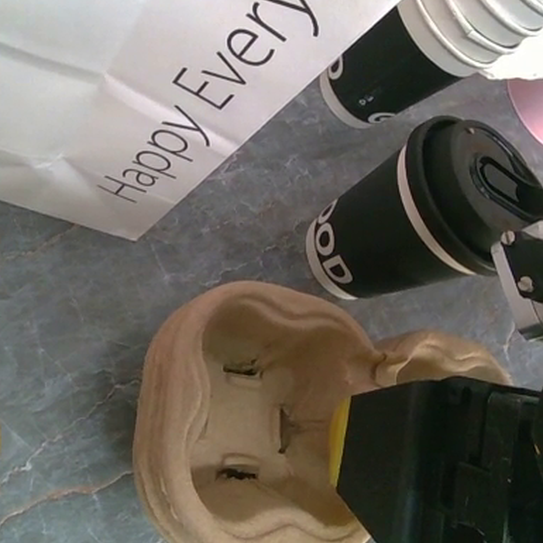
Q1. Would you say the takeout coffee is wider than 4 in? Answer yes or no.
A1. no

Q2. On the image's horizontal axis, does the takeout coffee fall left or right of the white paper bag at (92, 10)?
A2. right

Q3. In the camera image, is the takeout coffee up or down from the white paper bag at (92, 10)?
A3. down

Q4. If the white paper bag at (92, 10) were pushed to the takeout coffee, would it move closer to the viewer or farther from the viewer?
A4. farther

